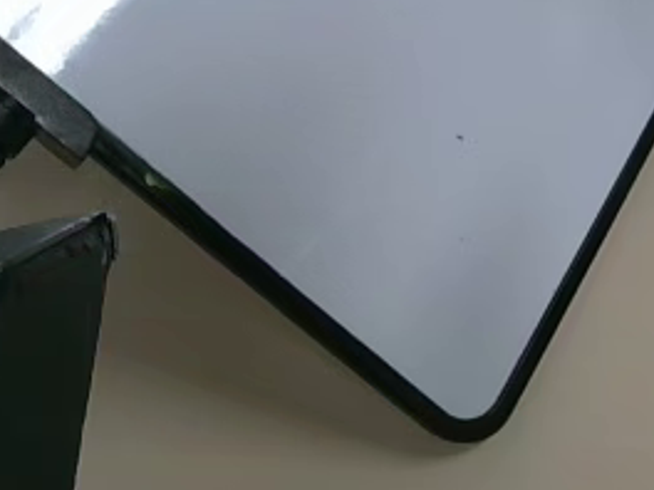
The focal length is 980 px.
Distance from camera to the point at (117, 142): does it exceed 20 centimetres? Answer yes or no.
no
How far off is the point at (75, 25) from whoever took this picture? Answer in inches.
6.2 inches
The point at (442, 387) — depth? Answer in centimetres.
17.6 centimetres
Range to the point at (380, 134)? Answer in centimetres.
17.8 centimetres
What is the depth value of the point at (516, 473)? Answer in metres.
0.199 metres
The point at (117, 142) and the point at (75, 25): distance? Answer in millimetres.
20 millimetres
